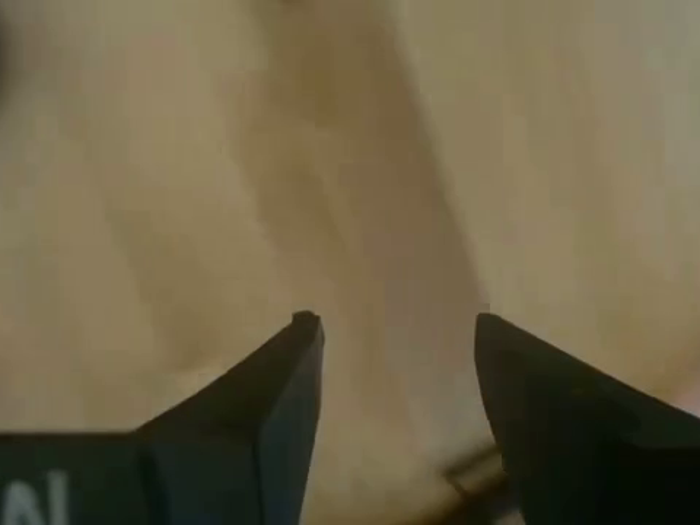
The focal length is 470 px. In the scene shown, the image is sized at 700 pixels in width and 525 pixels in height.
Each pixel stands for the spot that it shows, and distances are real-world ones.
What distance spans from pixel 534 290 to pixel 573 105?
16.2 centimetres

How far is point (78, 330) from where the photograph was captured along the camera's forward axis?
11.83 inches

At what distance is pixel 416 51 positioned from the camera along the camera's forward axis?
1.181 feet

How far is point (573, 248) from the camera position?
0.402 m

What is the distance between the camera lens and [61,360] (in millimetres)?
298

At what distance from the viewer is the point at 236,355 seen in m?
0.327

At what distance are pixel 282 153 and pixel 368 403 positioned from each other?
19.1cm

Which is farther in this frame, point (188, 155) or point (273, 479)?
point (188, 155)

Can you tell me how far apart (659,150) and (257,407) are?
1.579 ft

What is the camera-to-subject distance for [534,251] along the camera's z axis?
39.1 cm

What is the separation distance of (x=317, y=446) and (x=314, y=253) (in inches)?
5.50

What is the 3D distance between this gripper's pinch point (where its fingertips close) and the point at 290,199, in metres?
0.241

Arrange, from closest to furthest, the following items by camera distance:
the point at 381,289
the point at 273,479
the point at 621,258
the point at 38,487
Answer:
the point at 38,487, the point at 273,479, the point at 381,289, the point at 621,258

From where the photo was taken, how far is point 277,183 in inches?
13.10

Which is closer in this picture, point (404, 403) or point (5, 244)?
point (5, 244)

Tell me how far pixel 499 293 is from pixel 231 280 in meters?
0.210

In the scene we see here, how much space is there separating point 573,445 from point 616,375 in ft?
1.345

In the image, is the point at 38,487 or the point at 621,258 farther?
the point at 621,258

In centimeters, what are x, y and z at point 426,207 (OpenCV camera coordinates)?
(5.9, -4.2, 36.4)

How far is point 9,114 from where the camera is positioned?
0.944 ft

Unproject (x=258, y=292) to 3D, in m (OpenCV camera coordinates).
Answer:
(-0.063, 0.021, 0.331)

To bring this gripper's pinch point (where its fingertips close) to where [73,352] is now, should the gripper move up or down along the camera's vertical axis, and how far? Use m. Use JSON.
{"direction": "down", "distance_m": 0.037}

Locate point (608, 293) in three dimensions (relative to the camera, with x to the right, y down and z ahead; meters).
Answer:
(0.228, 0.028, 0.413)

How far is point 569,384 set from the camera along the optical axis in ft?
0.233

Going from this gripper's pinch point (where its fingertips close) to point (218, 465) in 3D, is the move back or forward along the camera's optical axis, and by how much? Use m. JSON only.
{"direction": "back", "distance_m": 0.063}

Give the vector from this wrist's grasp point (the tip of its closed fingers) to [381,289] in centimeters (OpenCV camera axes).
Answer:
(1.1, 0.1, 24.6)

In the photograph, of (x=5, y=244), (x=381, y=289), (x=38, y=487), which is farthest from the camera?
(x=381, y=289)
